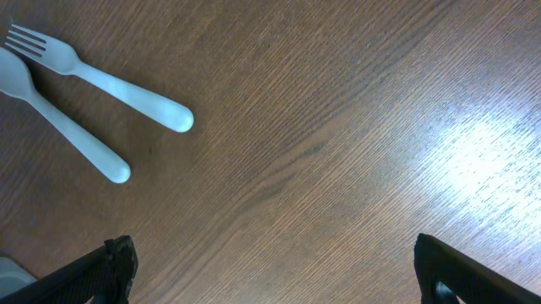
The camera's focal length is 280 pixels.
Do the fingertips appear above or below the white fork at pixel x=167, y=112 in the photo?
In the photo, the fingertips are below the white fork at pixel x=167, y=112.
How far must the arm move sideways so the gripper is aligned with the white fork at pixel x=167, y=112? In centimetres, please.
The lateral move that lines the hand up with the white fork at pixel x=167, y=112 is 8 centimetres left.
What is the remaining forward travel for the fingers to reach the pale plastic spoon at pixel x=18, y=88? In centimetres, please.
The forward distance from the fingertips along the gripper's pointing direction to the pale plastic spoon at pixel x=18, y=88 is 16 centimetres.
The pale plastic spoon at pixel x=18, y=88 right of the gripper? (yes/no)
No.
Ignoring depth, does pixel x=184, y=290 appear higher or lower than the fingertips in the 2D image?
In the 2D image, pixel x=184, y=290 appears lower than the fingertips.
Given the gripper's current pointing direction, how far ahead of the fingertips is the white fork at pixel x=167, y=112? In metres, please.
To be level with the white fork at pixel x=167, y=112, the gripper must still advance 0.15 metres.
